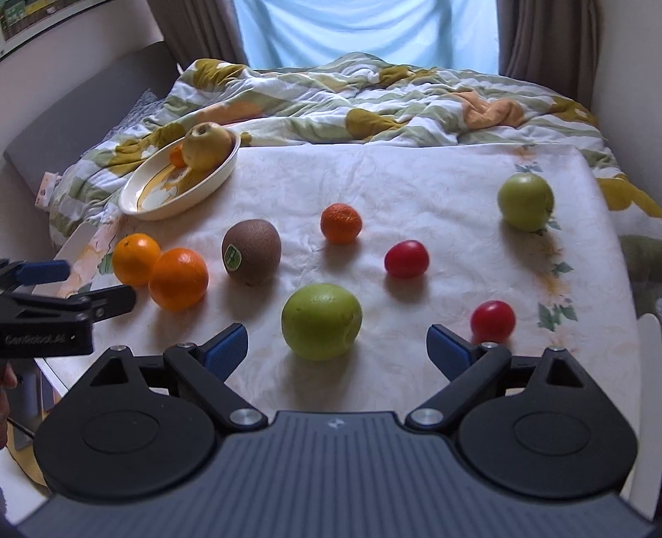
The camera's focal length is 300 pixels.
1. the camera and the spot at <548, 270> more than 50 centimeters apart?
No
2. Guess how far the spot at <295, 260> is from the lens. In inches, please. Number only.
10.6
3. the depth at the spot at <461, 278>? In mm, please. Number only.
228
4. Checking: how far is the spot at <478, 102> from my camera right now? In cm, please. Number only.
73.5
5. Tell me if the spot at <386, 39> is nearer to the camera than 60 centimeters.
No
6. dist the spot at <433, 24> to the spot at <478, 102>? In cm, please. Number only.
72.2
